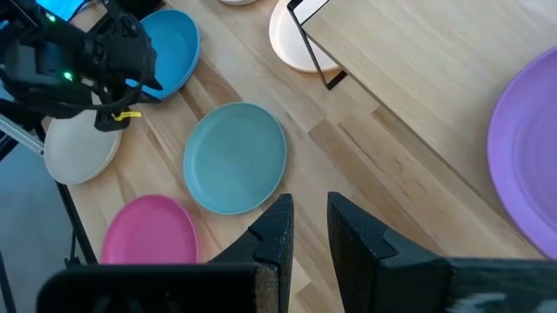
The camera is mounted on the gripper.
To center on the blue plate seen at (235,156), the arm must translate left.
The blue plate seen at (235,156) lies ahead of the gripper tips, along the gripper axis, by 353 mm.
